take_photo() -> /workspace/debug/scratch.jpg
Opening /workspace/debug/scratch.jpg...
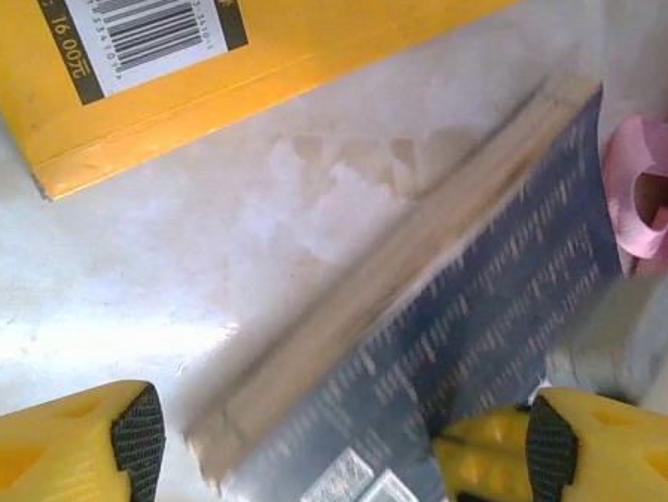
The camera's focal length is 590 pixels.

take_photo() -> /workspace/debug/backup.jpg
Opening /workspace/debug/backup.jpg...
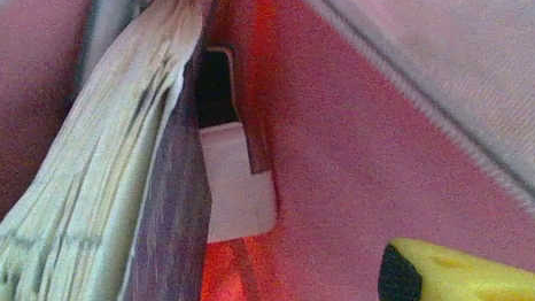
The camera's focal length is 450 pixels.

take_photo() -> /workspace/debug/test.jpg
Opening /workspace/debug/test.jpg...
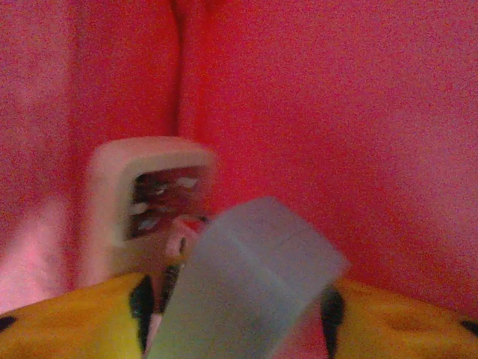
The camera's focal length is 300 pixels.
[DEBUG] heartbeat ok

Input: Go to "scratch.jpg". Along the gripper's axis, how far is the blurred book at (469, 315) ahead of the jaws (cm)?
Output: Along the gripper's pointing direction, the blurred book at (469, 315) lies ahead of the fingertips by 11.0 centimetres.
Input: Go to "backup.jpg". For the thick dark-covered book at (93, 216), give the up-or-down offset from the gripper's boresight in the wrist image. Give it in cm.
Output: On the wrist cam picture, the thick dark-covered book at (93, 216) is away from where the fingers aim, vertically, by 2.3 centimetres up.
